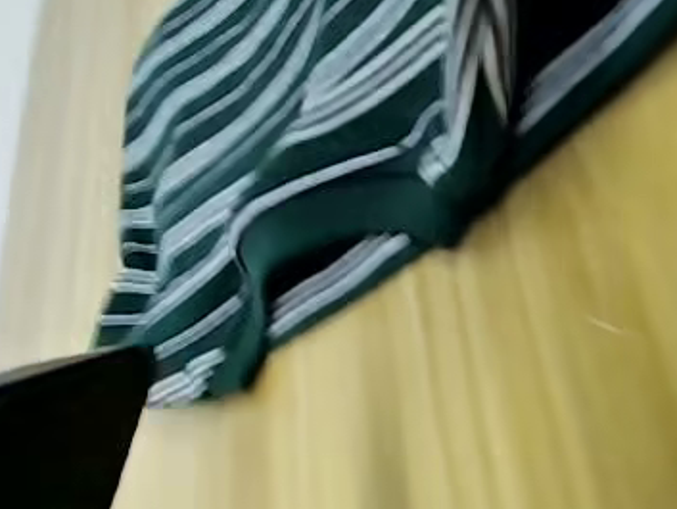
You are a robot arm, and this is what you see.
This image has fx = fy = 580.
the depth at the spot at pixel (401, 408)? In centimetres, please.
16.4

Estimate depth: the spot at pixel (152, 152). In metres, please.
0.329

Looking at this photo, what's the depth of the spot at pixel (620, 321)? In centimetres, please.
12.6

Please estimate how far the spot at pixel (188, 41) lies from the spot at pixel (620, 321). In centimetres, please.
28.6

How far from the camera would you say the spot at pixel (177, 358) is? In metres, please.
0.245

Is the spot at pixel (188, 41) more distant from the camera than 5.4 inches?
yes

